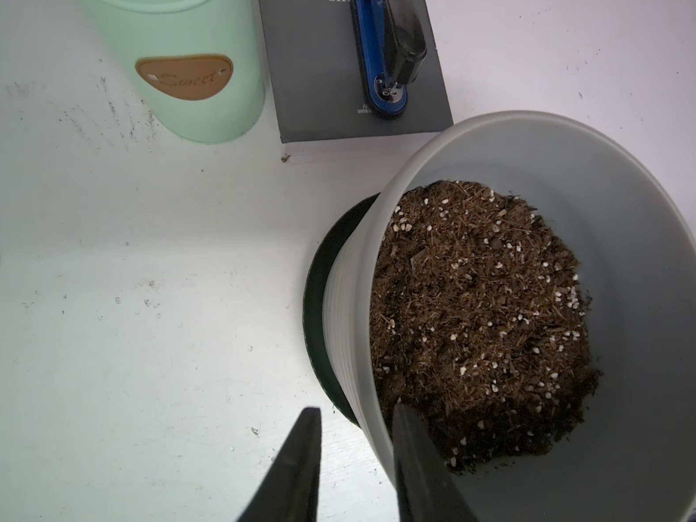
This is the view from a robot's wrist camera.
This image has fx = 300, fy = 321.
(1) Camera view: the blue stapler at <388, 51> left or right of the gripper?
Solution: right
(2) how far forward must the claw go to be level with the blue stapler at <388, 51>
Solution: 21.7 centimetres
